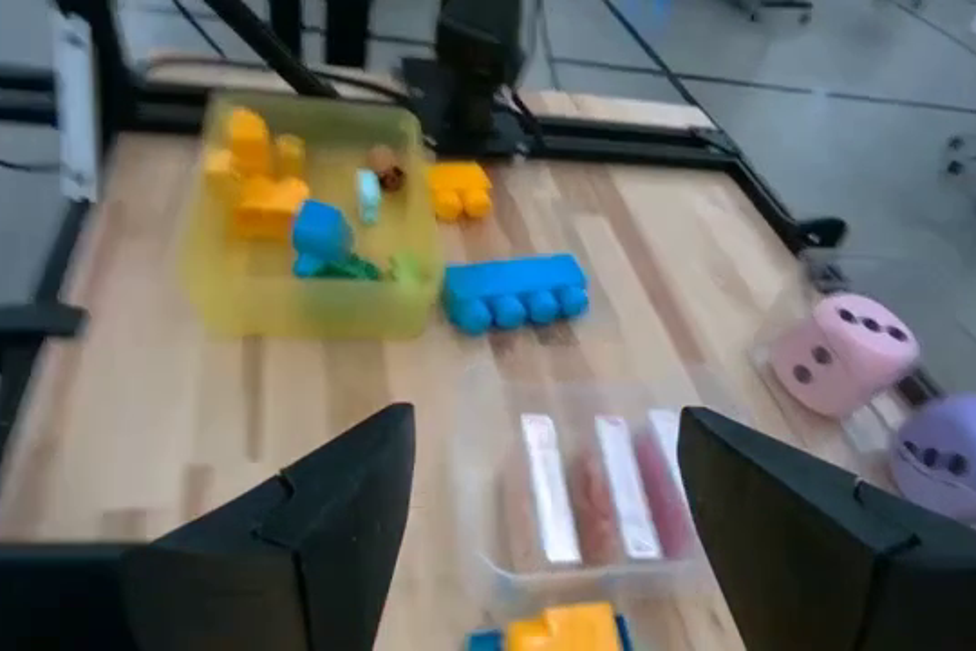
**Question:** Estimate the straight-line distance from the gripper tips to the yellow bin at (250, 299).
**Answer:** approx. 35.5 cm

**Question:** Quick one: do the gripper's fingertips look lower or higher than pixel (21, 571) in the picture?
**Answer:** higher

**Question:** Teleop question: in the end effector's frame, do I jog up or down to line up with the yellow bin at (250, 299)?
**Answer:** down

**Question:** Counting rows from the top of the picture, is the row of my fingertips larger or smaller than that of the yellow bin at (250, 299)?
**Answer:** larger

